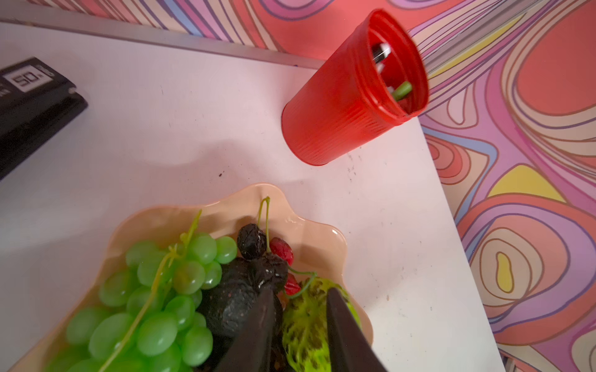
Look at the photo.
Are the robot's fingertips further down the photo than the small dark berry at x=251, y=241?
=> yes
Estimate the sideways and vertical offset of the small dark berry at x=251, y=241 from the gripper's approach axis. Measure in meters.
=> 0.040 m to the left / 0.037 m down
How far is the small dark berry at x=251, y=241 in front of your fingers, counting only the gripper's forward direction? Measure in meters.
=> 0.081 m
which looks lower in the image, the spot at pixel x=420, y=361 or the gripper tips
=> the spot at pixel x=420, y=361
